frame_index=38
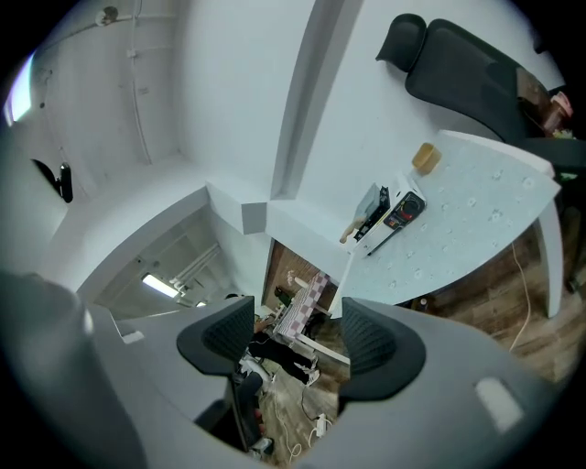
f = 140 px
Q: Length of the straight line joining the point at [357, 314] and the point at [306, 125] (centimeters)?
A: 93.4
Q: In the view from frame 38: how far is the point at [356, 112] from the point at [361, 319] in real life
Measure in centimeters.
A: 85.8
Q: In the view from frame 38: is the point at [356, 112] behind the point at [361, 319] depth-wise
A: yes
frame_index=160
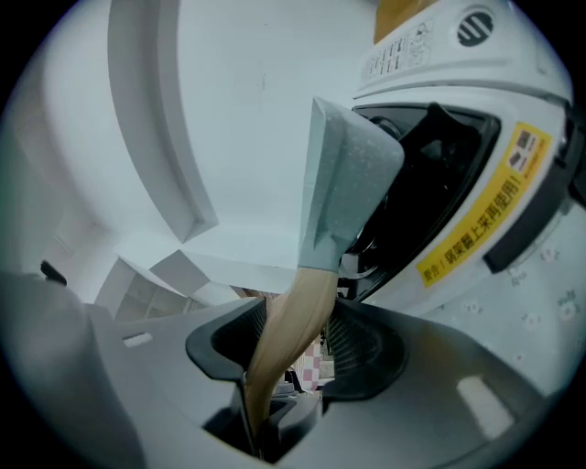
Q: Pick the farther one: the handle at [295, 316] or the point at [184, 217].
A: point at [184, 217]
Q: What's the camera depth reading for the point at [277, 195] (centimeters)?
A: 52.1
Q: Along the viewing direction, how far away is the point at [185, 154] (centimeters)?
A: 40.2
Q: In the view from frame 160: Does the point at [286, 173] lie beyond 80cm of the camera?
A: no
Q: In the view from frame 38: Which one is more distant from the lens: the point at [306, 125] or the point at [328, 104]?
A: point at [306, 125]
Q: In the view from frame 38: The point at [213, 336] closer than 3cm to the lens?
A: no
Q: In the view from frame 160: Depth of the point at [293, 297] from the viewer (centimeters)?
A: 8.0
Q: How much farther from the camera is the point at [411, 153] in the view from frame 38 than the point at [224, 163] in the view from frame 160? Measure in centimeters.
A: 7.8
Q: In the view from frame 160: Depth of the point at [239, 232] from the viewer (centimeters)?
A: 66.0
